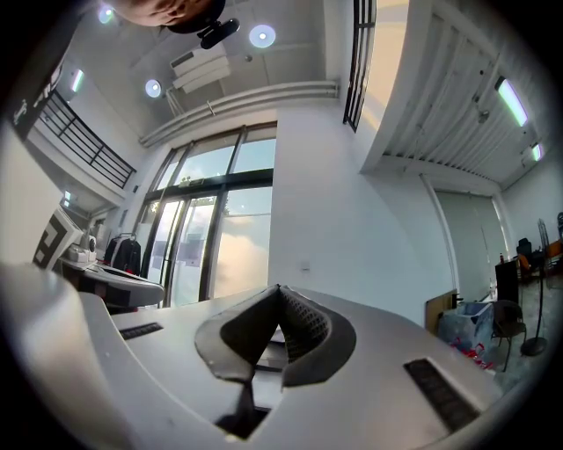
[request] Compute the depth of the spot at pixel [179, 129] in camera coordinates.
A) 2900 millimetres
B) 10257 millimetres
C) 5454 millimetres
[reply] A) 2900 millimetres
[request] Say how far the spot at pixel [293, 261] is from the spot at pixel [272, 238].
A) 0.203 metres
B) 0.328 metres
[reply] B) 0.328 metres
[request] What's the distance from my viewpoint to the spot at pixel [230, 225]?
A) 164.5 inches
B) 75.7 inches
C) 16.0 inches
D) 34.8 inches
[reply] B) 75.7 inches
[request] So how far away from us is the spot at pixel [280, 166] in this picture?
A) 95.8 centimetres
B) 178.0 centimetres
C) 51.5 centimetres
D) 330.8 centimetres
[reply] B) 178.0 centimetres
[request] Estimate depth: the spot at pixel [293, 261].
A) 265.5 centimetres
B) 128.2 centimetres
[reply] B) 128.2 centimetres
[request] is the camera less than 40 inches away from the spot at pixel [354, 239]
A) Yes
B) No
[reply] B) No
